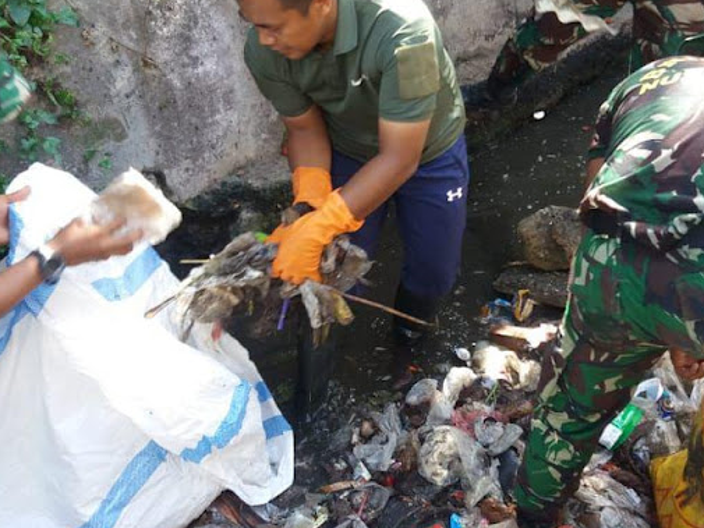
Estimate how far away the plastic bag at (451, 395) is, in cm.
273.4
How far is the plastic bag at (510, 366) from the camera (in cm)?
284.0
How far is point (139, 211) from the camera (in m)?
1.97
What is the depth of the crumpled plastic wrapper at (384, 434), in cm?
257.8
